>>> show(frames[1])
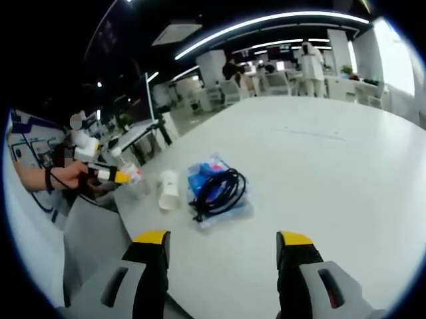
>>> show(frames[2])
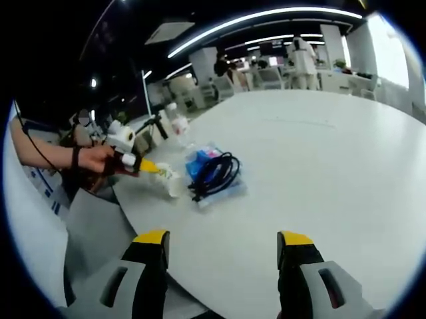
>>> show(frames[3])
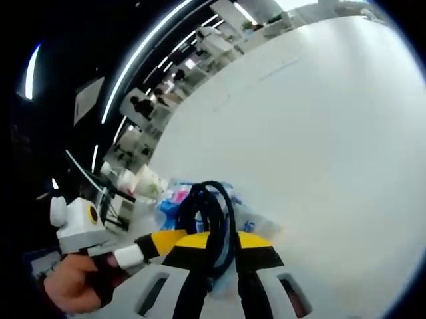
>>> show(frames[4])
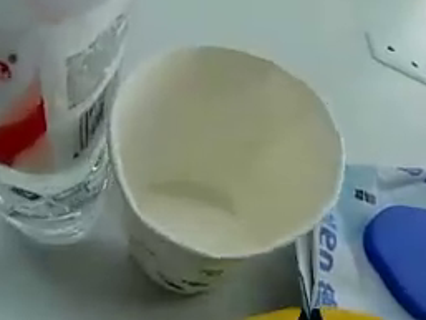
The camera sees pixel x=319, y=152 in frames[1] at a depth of 31.5 cm.
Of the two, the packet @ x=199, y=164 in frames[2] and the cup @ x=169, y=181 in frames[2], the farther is the packet.
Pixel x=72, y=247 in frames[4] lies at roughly 14.3 cm from the camera.
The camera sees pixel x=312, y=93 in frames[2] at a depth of 67.4 cm.
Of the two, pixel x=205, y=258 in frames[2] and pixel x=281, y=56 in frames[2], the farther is pixel x=281, y=56 in frames[2].
